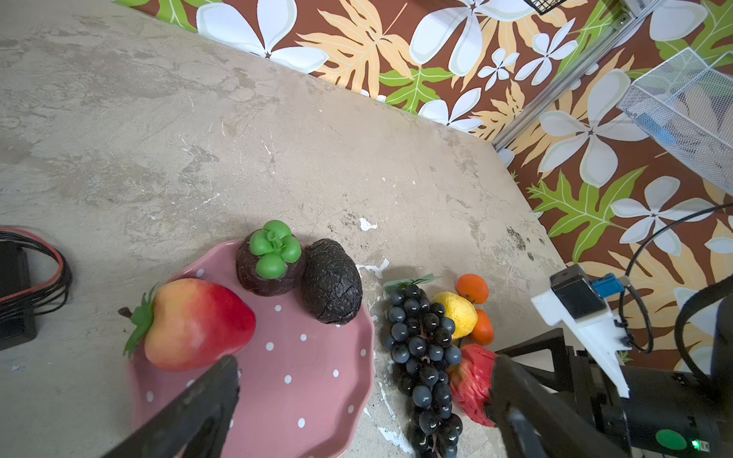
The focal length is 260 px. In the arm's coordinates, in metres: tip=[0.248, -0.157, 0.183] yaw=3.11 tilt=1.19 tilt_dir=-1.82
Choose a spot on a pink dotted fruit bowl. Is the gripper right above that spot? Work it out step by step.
Pink dotted fruit bowl: at (306, 361)
Spot straight below the gripper: (270, 411)
Error right in the image ~ 0.025 m
Error up in the image ~ 0.037 m
Image right, in the arm's axes = (cos(yaw), sin(yaw)) = (cos(3.11), sin(3.11)) = (-1.000, 0.032)
Image up, in the arm's axes = (-sin(yaw), cos(yaw)) = (-0.032, -1.000)
Move = error right * image right + error up * image up = 0.025 * (-1.000, 0.032) + 0.037 * (-0.032, -1.000) = (-0.026, -0.036) m
New position = tip + move = (0.248, -0.157) + (-0.026, -0.036) = (0.222, -0.193) m
Length of the move = sqrt((-0.026)**2 + (-0.036)**2) = 0.044 m
Lined up (within 0.02 m)? 0.044 >= 0.02, so no
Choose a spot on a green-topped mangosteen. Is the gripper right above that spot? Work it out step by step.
Green-topped mangosteen: at (268, 253)
Spot straight below the gripper: (270, 411)
Error right in the image ~ -0.035 m
Error up in the image ~ 0.097 m
Image right, in the arm's axes = (cos(yaw), sin(yaw)) = (cos(3.11), sin(3.11)) = (-1.000, 0.032)
Image up, in the arm's axes = (-sin(yaw), cos(yaw)) = (-0.032, -1.000)
Move = error right * image right + error up * image up = -0.035 * (-1.000, 0.032) + 0.097 * (-0.032, -1.000) = (0.032, -0.098) m
New position = tip + move = (0.248, -0.157) + (0.032, -0.098) = (0.280, -0.255) m
Length of the move = sqrt(0.032**2 + (-0.098)**2) = 0.103 m
Lined up (within 0.02 m)? 0.103 >= 0.02, so no
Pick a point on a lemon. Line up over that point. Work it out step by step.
Lemon: at (459, 309)
Spot straight below the gripper: (270, 411)
Error right in the image ~ 0.191 m
Error up in the image ~ 0.097 m
Image right, in the arm's axes = (cos(yaw), sin(yaw)) = (cos(3.11), sin(3.11)) = (-1.000, 0.032)
Image up, in the arm's axes = (-sin(yaw), cos(yaw)) = (-0.032, -1.000)
Move = error right * image right + error up * image up = 0.191 * (-1.000, 0.032) + 0.097 * (-0.032, -1.000) = (-0.194, -0.091) m
New position = tip + move = (0.248, -0.157) + (-0.194, -0.091) = (0.054, -0.248) m
Length of the move = sqrt((-0.194)**2 + (-0.091)**2) = 0.214 m
Lined up before moving (within 0.02 m)? 0.214 >= 0.02, so no
